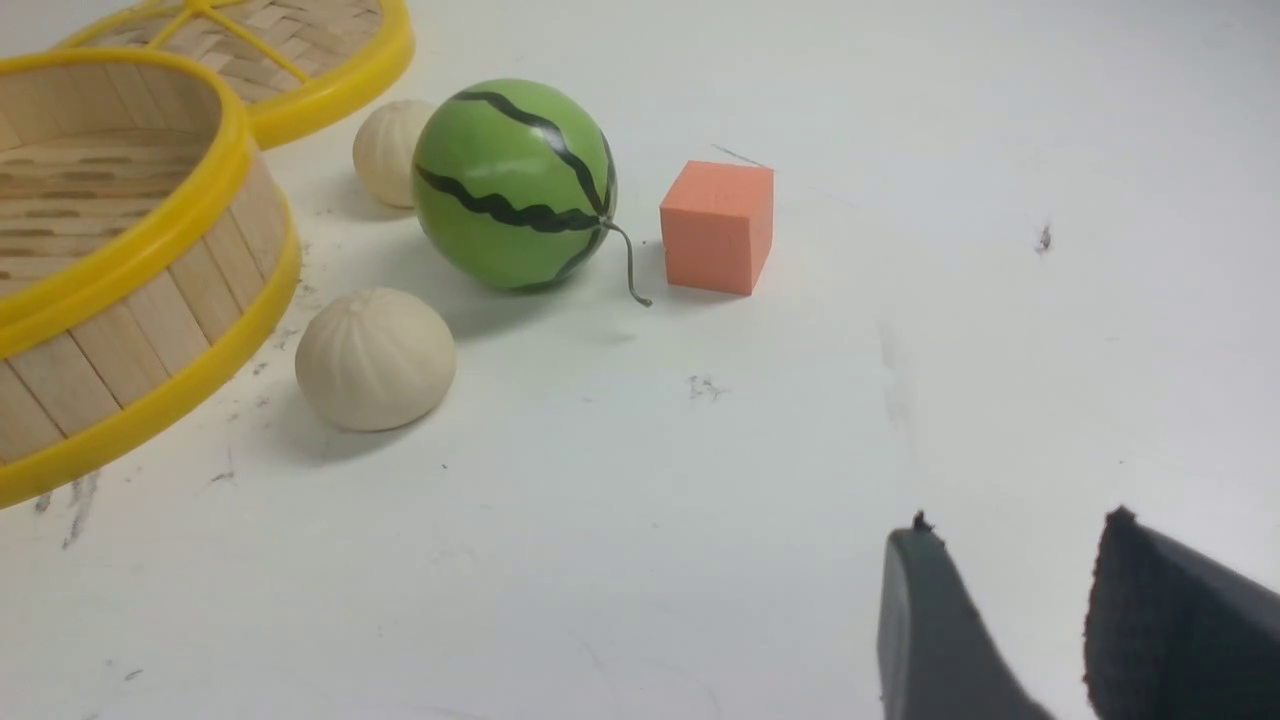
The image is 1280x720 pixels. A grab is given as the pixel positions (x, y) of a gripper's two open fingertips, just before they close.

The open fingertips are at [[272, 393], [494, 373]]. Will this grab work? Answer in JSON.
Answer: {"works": true}

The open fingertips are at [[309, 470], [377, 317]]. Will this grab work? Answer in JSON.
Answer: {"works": true}

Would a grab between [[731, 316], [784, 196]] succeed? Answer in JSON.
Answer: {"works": true}

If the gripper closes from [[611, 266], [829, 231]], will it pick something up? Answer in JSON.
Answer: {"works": false, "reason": "blocked"}

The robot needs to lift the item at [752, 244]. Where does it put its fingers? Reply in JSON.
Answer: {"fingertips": [[654, 238], [795, 258]]}

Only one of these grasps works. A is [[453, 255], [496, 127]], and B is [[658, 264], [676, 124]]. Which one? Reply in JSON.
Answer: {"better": "A", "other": "misses"}

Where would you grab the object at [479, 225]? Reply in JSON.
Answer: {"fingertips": [[398, 192], [626, 175]]}

